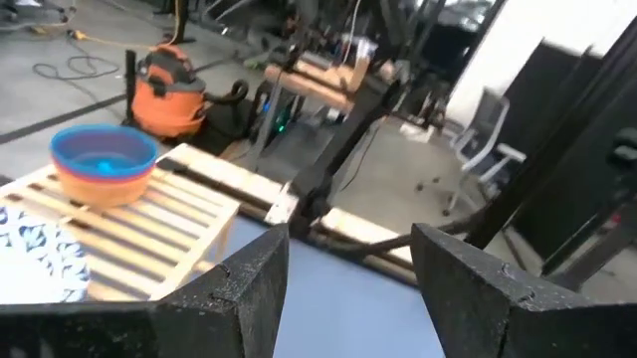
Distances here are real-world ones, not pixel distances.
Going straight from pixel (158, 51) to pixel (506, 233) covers 3.34 metres.
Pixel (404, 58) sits 0.60 metres from the camera.
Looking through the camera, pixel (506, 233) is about 3.11 metres away.
